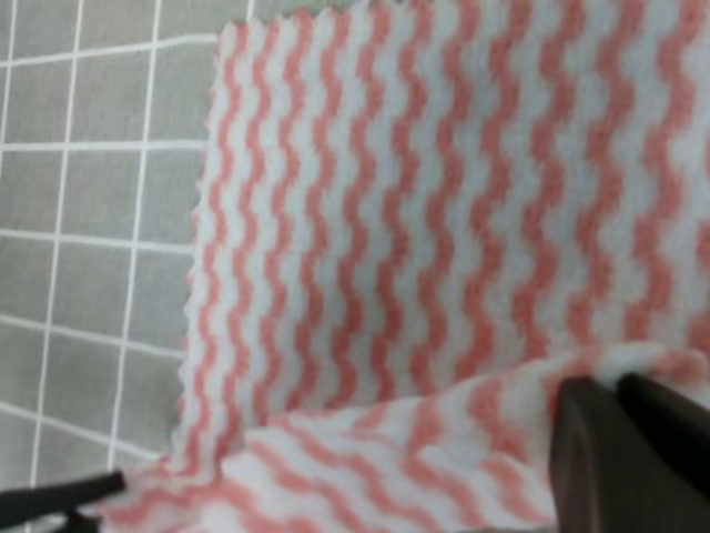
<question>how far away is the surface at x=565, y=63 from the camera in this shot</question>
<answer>0.182 meters.</answer>
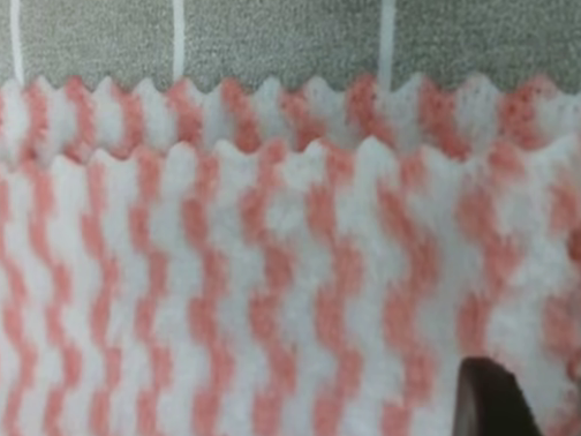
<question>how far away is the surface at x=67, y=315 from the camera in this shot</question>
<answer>0.171 meters.</answer>
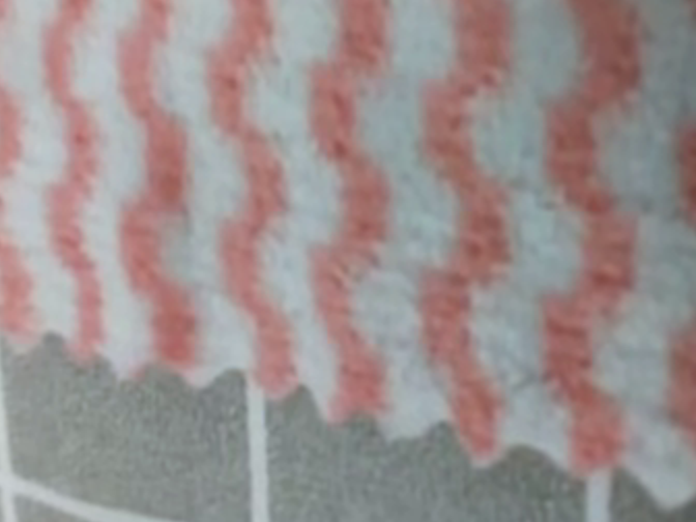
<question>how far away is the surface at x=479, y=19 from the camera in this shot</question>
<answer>0.133 meters.</answer>
